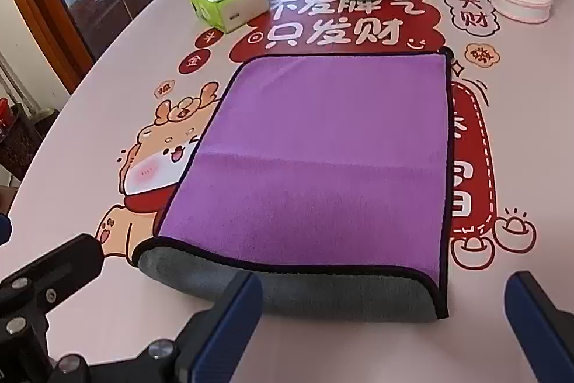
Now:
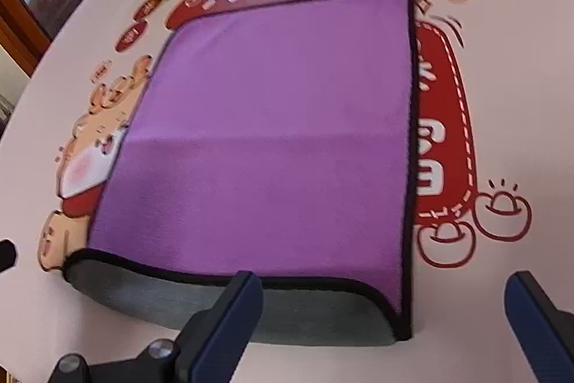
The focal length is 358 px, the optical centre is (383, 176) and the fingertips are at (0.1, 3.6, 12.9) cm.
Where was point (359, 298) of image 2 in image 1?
[414, 282]
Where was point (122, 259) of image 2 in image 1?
[198, 249]
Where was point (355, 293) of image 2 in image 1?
[411, 279]
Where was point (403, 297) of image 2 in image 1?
[441, 288]
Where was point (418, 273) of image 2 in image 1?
[451, 271]
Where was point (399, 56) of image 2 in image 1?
[438, 111]
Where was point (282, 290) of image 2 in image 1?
[352, 276]
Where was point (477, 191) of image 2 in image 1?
[496, 216]
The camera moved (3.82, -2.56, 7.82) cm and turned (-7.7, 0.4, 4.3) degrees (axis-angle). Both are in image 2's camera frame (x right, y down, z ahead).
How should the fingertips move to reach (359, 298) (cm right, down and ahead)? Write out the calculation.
Same point in image 1: (414, 282)
Lens distortion: small
Corrected for the turn = (414, 282) rotated by (7.7, -0.4, -4.3) degrees = (416, 229)
Parallax in y = 229 − 298 = -69 px
Pixels from centre = 229 − 176 = 53 px
Depth = (focal length × move down − pixels from centre × move ahead) ÷ parallax = (358 × (-2.56) − 53 × 7.82) ÷ (-69) = (-916.48 − 414.46) ÷ (-69) = -1330.94 ÷ (-69) = 19.3 cm
Right of the camera ≈ -1.3 cm
Down from the camera ≈ 6.8 cm
From the fingertips = (right, down, depth) − fingertips = (-1.3, 6.8, 19.3) − (0.1, 3.6, 12.9) = (-1.4, 3.2, 6.4) cm
Is that point where the fingertips would close? no
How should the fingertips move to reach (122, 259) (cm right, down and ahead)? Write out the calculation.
Same point in image 1: (198, 249)
Lens distortion: too large to triangulate
Depth by eye ≈ 22.3 cm
Right of the camera ≈ -20.7 cm
Down from the camera ≈ 6.6 cm
From the fingertips = (right, down, depth) − fingertips = (-20.7, 6.6, 22.3) − (0.1, 3.6, 12.9) = (-20.8, 3.0, 9.4) cm
Is that point where the fingertips would close? no
